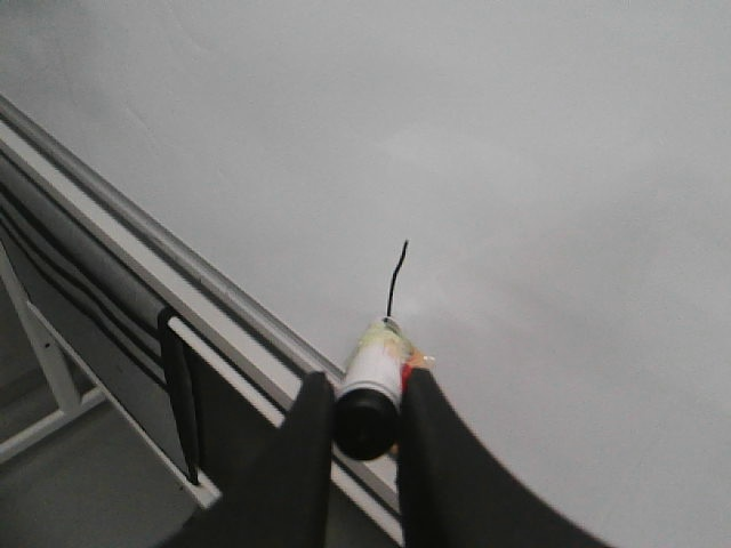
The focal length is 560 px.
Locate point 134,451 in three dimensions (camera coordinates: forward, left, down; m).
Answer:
(1.164, 0.487, 0.391)

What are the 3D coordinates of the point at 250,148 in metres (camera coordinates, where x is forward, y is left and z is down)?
(0.264, 0.056, -0.053)

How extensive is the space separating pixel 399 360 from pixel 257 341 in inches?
10.42

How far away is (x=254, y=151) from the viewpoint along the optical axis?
0.861ft

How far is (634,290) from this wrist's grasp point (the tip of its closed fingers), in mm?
95

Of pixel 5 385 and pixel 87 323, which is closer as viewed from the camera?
pixel 87 323

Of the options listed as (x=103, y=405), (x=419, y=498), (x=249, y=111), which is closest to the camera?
(x=419, y=498)

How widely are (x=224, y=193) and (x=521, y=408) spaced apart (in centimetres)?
18.4

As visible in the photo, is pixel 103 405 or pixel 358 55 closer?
pixel 358 55

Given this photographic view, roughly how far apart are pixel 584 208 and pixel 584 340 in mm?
47

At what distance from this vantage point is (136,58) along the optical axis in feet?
0.977

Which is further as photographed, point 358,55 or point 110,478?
point 110,478

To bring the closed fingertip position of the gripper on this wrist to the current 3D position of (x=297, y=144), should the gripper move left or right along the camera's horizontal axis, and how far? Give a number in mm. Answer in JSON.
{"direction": "left", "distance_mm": 32}

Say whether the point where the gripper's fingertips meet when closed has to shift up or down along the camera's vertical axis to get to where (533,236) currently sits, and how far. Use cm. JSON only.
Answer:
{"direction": "up", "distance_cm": 4.0}

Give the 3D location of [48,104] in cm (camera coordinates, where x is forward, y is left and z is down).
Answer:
(41.2, 23.5, -11.5)

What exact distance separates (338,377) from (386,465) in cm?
6.1

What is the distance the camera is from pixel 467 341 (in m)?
0.224

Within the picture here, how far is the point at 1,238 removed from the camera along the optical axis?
735 millimetres

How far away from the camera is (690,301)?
0.157 metres

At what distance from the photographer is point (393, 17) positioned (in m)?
0.181

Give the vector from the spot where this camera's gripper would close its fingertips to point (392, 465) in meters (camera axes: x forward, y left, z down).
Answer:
(0.201, -0.012, 0.083)

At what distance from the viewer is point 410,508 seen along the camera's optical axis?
9.4cm

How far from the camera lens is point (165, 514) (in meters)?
1.081

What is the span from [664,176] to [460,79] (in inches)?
2.57

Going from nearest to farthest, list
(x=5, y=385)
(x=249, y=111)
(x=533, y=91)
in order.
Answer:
(x=533, y=91) → (x=249, y=111) → (x=5, y=385)

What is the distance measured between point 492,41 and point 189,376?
0.444m

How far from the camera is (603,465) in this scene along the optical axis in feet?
0.672
